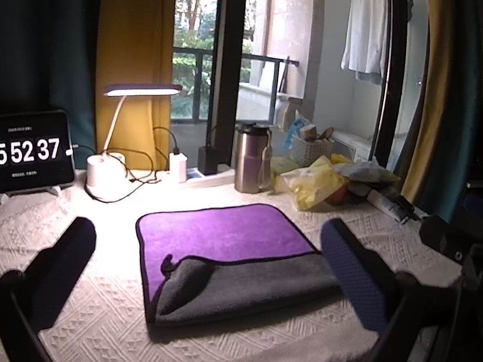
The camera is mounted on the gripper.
A gripper closing on the steel tumbler needs an opening of about eight centimetres.
The camera sees the steel tumbler at a depth of sixty-one centimetres.
In this photo, of the lit desk lamp and the white textured tablecloth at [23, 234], the more distant one is the lit desk lamp.
The tablet clock sits fifty-one centimetres from the camera.
